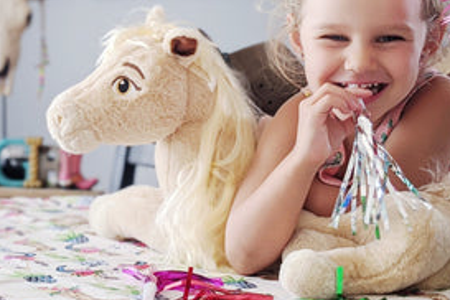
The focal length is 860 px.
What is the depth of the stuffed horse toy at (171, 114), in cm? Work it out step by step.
Edge pixels: (157, 7), (157, 252)
Real size ≈ 27.0 cm
Apparent size = 252 − 7 = 245 px
Distance from the camera = focal length × real size / apparent size = 860 × 27.0 / 245 = 94.8 cm
